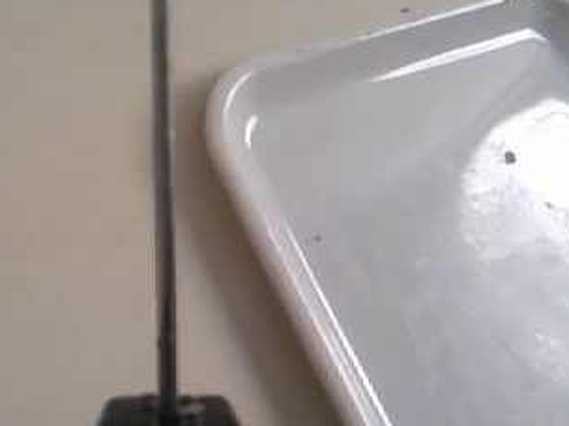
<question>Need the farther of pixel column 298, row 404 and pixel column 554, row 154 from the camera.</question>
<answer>pixel column 554, row 154</answer>
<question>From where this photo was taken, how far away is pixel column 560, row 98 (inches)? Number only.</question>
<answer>14.5</answer>
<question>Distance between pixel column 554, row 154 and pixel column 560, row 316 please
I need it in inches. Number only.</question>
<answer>2.5</answer>
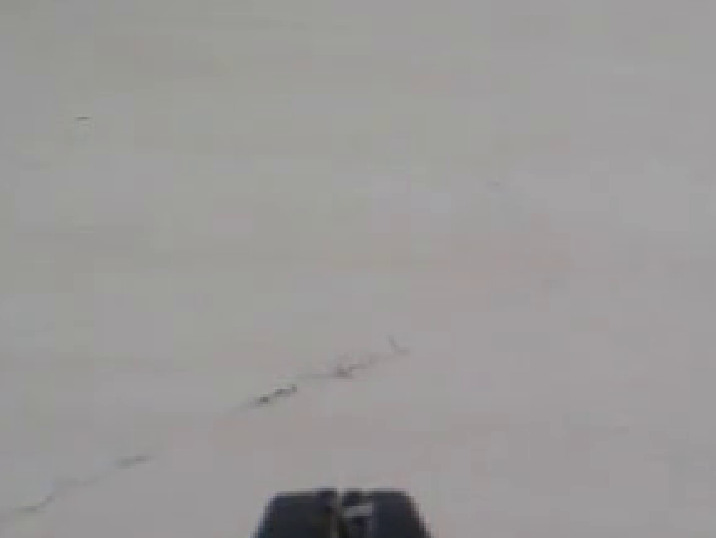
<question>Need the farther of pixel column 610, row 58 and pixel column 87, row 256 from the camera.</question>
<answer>pixel column 610, row 58</answer>
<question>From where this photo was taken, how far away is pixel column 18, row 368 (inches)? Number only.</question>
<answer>14.7</answer>
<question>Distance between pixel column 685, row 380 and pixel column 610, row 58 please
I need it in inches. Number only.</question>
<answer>8.7</answer>
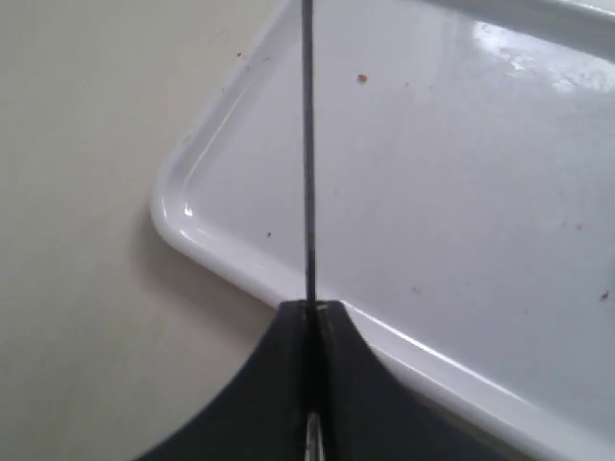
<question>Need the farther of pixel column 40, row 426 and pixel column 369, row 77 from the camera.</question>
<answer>pixel column 369, row 77</answer>
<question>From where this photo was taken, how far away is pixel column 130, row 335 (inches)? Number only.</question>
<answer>7.9</answer>
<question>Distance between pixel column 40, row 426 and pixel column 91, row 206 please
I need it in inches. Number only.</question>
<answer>3.8</answer>
